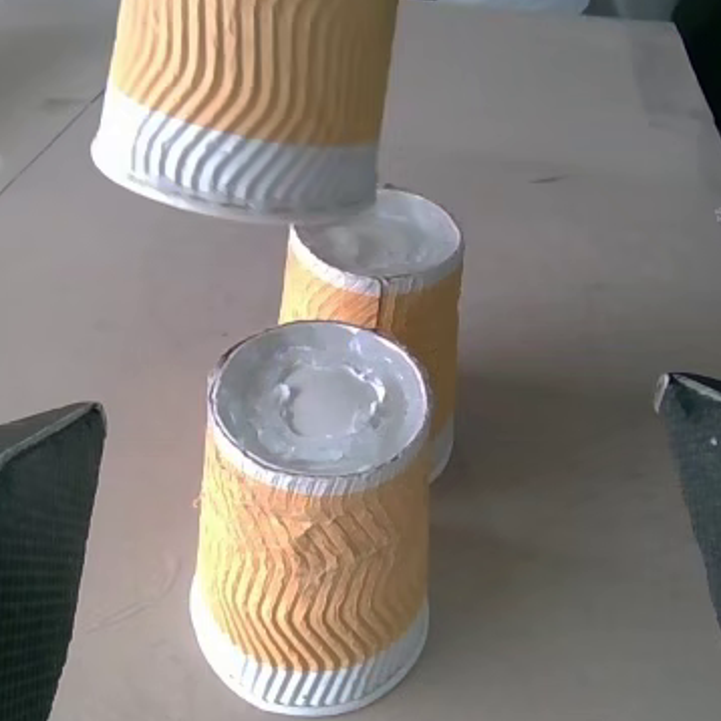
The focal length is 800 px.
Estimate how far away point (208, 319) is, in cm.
33.1
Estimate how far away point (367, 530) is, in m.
0.177
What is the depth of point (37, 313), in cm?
33.3
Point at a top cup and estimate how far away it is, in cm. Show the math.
Pixel: (244, 95)
Edge pixels: (118, 34), (386, 66)
Span in pixels = sqrt((386 - 118)**2 + (66 - 34)**2) = 270 px
True span ~ 6.2 cm
Depth = focal length * true span / span in pixels = 800 * 6.2 / 270 = 18.4 cm
